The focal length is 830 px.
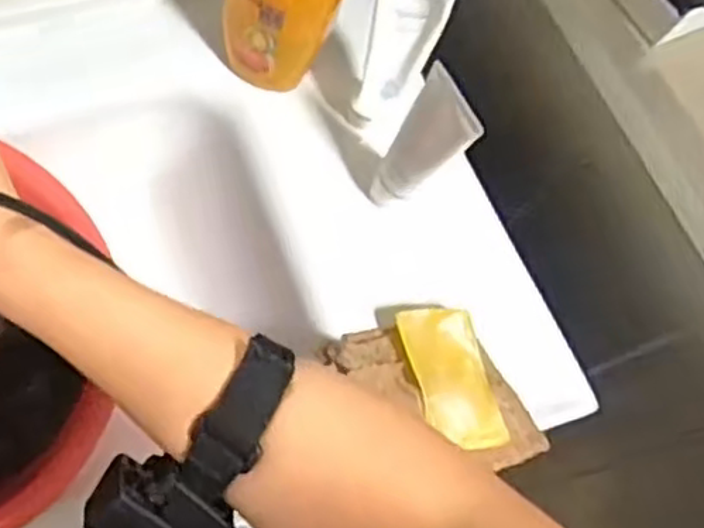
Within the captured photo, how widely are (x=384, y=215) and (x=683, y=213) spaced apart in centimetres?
21.4

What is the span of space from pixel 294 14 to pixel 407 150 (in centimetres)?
14.1

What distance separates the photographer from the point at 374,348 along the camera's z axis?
676mm

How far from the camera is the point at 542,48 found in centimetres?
74.8

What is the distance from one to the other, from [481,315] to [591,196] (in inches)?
5.48

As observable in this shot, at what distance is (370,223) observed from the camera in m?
0.740

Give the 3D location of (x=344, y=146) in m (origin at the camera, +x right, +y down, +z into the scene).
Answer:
(-0.011, -0.106, 0.752)

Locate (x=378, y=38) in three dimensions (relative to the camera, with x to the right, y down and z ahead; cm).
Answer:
(1.7, -18.4, 68.9)

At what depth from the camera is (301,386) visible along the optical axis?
1.178ft

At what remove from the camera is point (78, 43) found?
2.522 feet

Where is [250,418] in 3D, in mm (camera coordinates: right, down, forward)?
(-43, 62, 342)

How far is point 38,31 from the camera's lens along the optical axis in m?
0.761

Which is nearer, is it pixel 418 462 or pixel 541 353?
pixel 418 462

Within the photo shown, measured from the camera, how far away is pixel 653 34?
682 mm

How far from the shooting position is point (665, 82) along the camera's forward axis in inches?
26.99

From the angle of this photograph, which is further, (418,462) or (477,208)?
(477,208)

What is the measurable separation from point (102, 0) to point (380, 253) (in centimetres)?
35.4

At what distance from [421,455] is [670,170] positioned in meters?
0.404

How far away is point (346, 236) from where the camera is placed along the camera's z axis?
0.735m

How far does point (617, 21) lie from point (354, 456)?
18.63 inches
